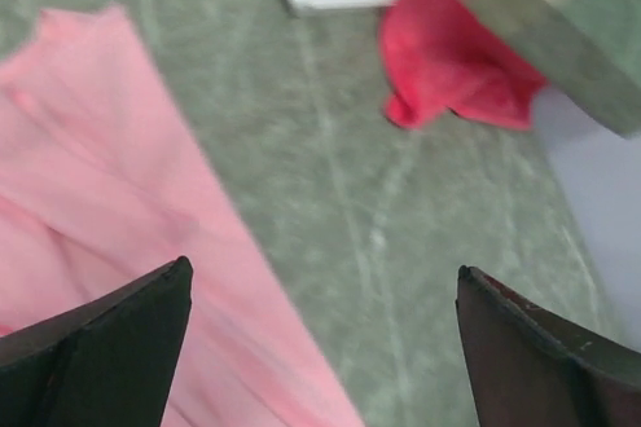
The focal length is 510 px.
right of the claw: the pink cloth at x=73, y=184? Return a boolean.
false
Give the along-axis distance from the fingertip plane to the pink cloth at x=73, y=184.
around 13.7 centimeters
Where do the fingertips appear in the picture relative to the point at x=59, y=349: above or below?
above
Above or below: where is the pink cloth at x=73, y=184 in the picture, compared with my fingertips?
above
